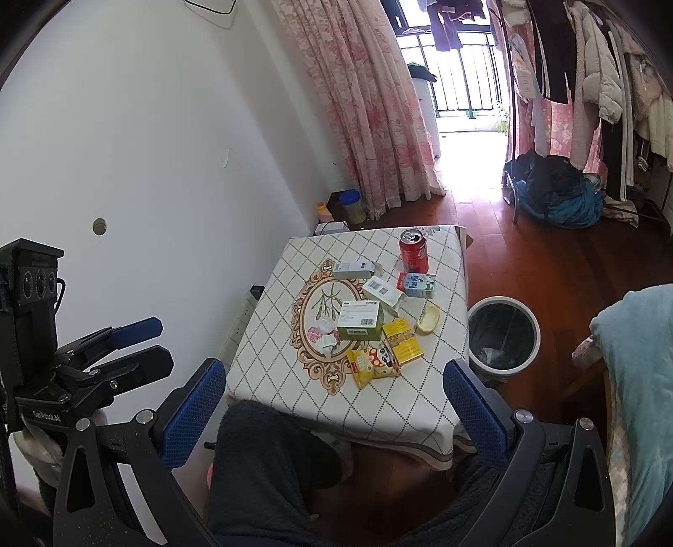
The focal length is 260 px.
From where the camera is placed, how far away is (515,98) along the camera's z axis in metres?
0.809

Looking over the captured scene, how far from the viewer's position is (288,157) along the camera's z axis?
1.294m

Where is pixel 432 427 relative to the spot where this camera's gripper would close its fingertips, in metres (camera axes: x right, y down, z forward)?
(0.176, 0.220, 0.268)

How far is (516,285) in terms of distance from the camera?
96.0 cm

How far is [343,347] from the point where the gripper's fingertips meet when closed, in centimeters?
45.3

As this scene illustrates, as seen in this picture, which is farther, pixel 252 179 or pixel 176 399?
pixel 252 179

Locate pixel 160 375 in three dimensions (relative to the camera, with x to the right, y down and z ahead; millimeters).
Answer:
(-99, 51, 117)

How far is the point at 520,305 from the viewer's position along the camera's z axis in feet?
2.065

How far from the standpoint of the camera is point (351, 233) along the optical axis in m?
0.828

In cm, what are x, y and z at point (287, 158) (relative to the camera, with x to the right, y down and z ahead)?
(-26.1, -69.2, 127.6)

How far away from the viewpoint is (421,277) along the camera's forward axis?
0.583 meters

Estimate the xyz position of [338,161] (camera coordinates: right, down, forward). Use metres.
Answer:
(0.025, -0.841, 1.624)

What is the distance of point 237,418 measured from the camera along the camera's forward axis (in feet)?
1.431

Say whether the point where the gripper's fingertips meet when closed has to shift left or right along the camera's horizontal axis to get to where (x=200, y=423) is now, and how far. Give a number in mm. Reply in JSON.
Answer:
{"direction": "left", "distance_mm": 53}

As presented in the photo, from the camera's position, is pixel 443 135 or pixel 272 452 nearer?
pixel 272 452

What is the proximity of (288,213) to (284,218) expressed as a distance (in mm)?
53

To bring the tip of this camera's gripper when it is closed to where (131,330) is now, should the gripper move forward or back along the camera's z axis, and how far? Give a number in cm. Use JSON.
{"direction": "forward", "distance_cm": 4.9}

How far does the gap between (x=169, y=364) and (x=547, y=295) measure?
49.92 inches

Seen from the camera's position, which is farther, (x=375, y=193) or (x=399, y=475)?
(x=375, y=193)

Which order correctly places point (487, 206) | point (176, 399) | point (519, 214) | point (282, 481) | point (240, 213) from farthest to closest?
point (487, 206) → point (519, 214) → point (240, 213) → point (282, 481) → point (176, 399)

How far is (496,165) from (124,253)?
229.3cm

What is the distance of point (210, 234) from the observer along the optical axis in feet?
2.720

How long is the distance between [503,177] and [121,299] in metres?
2.044

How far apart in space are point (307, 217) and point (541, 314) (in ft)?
4.362

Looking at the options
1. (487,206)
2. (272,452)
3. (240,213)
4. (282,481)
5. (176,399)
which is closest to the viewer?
(176,399)

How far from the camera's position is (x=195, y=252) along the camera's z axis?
77.2cm

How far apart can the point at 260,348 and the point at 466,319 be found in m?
0.506
